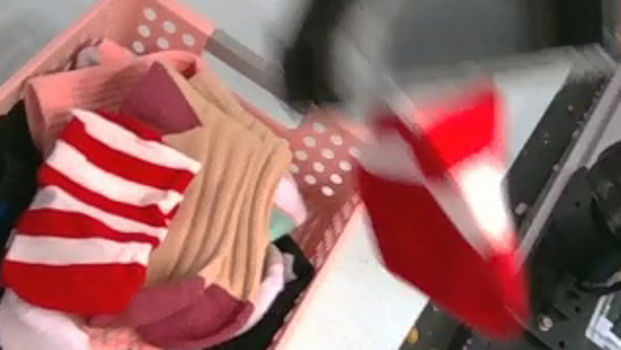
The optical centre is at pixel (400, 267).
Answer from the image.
Relative to the camera, what is the 3D location of the sock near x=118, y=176? Give three values in inches along the axes x right, y down, z forward.
-6.2, -2.0, 18.5
